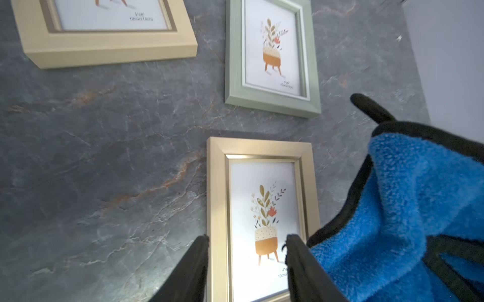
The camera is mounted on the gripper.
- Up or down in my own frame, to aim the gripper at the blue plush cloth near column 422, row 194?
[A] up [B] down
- [A] up
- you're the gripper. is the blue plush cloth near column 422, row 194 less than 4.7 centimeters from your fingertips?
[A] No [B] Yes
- [A] No
